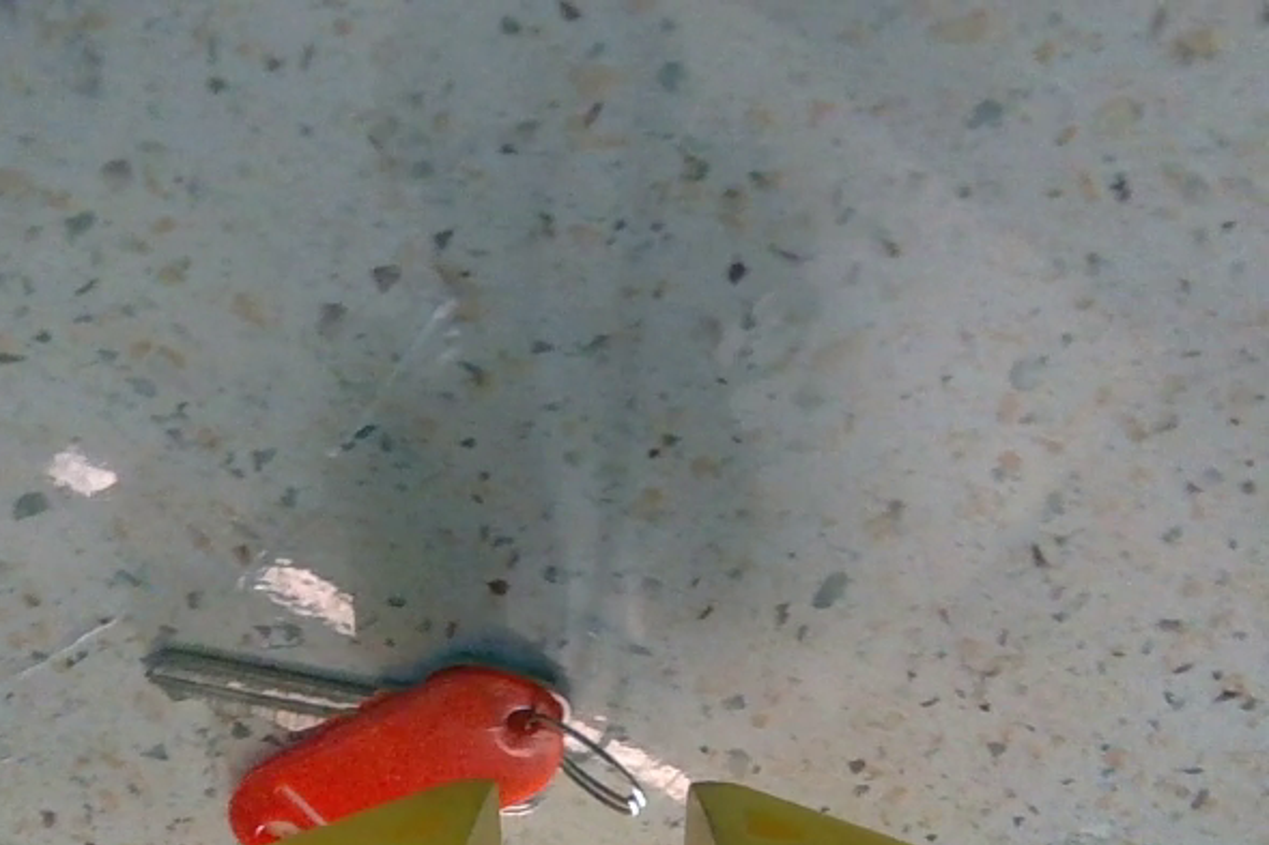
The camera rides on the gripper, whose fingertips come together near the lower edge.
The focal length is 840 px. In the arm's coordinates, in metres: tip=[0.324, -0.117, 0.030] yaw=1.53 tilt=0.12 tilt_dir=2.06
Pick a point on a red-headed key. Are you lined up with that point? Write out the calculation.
Red-headed key: at (396, 751)
Where the gripper would land: (579, 720)
Offset right in the image ~ -0.023 m
Offset up in the image ~ -0.001 m
Image right, in the arm's axes = (cos(yaw), sin(yaw)) = (cos(1.53), sin(1.53)) = (0.041, 0.999)
Image up, in the arm's axes = (-sin(yaw), cos(yaw)) = (-0.999, 0.041)
Move = offset right * image right + offset up * image up = -0.023 * (0.041, 0.999) + (-0.001) * (-0.999, 0.041) = (0.000, -0.023) m
Goal = tip + move = (0.324, -0.117) + (0.000, -0.023) = (0.324, -0.140) m
Distance to move = sqrt(0.000**2 + (-0.023)**2) = 0.023 m
Lined up (within 0.02 m)? 0.023 >= 0.02, so no
